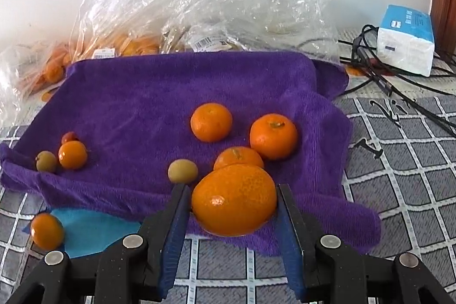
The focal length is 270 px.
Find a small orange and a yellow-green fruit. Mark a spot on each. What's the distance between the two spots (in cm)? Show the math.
Small orange: pixel (210, 122), depth ≈ 25.0 cm
Yellow-green fruit: pixel (181, 171), depth ≈ 22.1 cm
Difference in the image plane ≈ 4.7 cm
Depth difference = 25.0 − 22.1 = 2.9 cm
Distance = √(difference in the image plane² + depth difference²) = √(4.7² + 2.9²) = 5.5 cm
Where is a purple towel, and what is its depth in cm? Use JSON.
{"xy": [130, 108], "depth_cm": 32.0}
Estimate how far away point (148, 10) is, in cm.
40.1
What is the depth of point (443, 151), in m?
0.219
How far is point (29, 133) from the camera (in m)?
0.265
